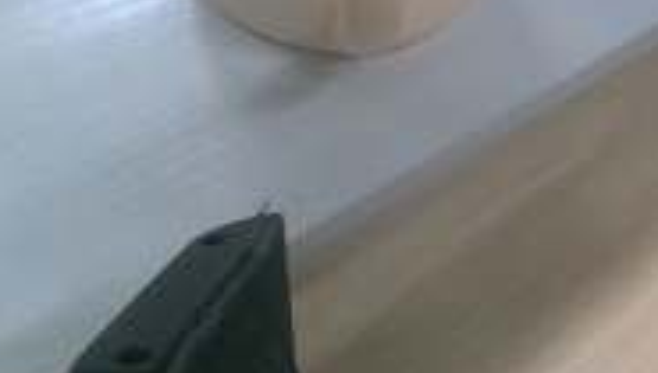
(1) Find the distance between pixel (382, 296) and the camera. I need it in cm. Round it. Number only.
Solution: 18
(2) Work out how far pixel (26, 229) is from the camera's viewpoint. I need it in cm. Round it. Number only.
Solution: 17
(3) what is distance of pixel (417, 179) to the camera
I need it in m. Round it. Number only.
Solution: 0.19
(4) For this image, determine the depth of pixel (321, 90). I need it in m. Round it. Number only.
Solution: 0.20
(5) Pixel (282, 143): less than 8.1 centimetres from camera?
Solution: Nope
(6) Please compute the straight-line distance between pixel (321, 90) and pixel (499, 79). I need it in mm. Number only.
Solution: 46
